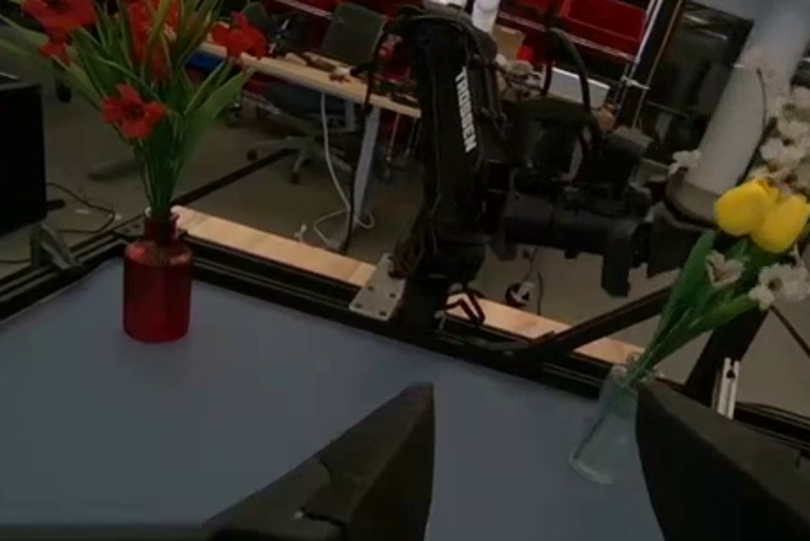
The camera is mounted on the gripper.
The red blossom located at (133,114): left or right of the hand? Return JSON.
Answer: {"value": "left"}
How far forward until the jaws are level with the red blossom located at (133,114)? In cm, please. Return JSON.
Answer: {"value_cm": 30}
